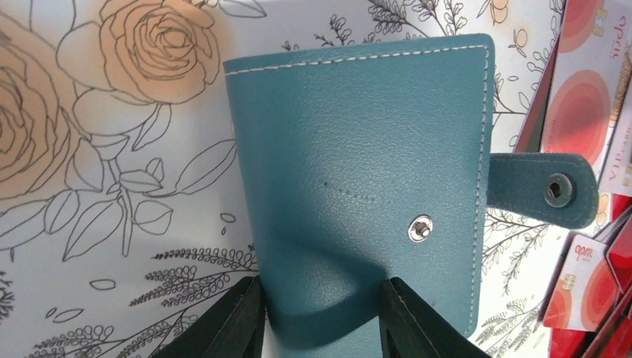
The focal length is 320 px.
The estimated depth of the surface at (116,34) from the camera is 7.2 centimeters.
Going straight from the surface at (38,245) to the surface at (515,332) covers 20.6 centimeters.
The estimated depth of the surface at (515,332) from the camera is 16.9 centimeters.
Seen from the camera, the surface at (589,69) lies at a depth of 15.2 centimeters.
